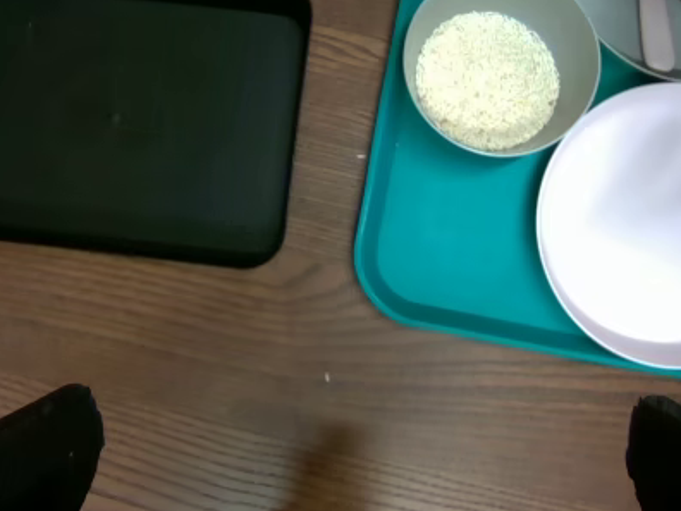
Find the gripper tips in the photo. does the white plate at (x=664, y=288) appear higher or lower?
Higher
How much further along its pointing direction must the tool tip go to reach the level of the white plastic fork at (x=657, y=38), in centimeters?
Around 33.0 cm
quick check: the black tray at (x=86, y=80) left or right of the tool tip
Left
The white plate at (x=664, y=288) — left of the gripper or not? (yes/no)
No
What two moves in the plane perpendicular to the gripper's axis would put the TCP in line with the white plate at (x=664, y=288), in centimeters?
Right: 20.2 cm, then down: 13.6 cm
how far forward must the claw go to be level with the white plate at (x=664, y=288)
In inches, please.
Around 9.7 in
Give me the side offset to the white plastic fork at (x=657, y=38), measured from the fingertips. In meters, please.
Right: 0.202 m
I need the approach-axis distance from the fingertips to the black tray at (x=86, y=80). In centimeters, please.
Around 31.8 cm
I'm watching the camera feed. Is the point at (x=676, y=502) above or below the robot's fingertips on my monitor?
Below
